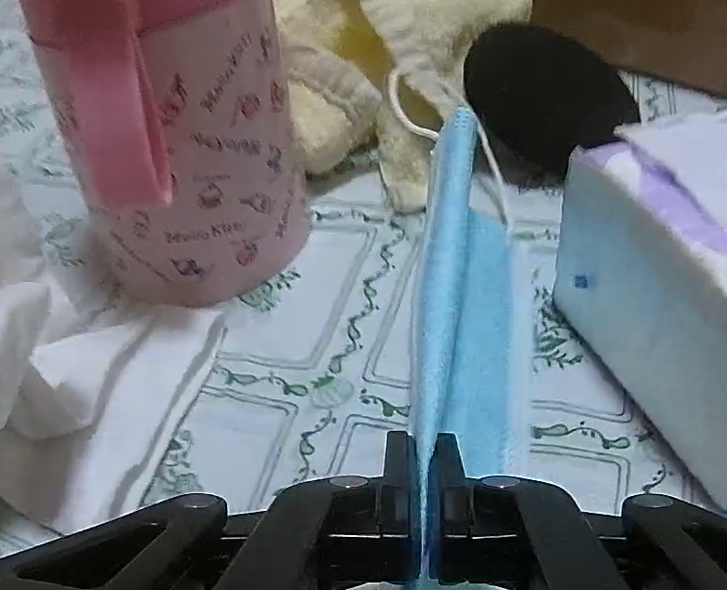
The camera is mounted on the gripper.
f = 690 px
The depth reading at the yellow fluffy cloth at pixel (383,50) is 282 millimeters.
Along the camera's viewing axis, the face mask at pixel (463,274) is 158 millimeters out.
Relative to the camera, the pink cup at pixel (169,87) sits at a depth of 194 millimeters.
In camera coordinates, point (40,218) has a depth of 294 millimeters.
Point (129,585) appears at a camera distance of 68 millimeters.
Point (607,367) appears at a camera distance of 209 millimeters.
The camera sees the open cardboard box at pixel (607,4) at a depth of 318 millimeters.
